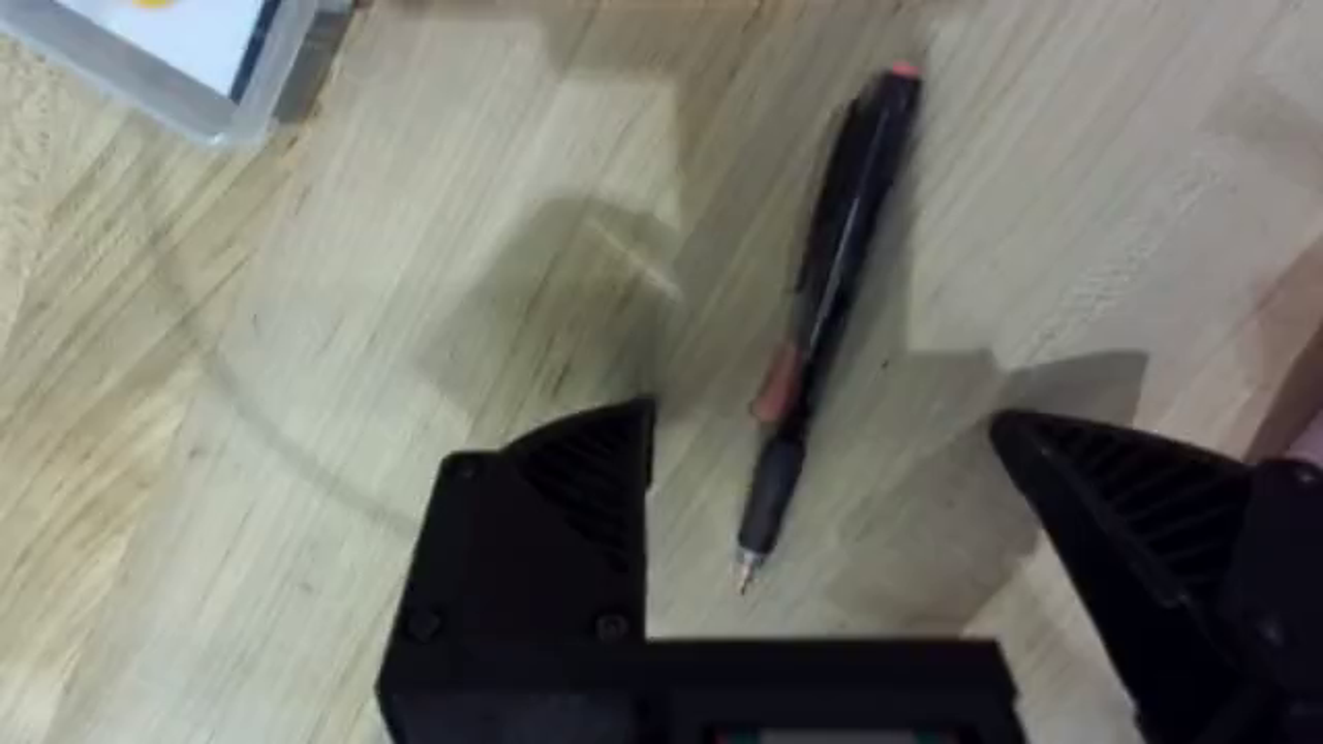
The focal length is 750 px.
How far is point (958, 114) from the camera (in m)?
0.18
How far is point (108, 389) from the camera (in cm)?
20.2
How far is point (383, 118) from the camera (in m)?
0.18
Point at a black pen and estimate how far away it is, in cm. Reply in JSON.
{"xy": [825, 333], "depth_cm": 19.2}
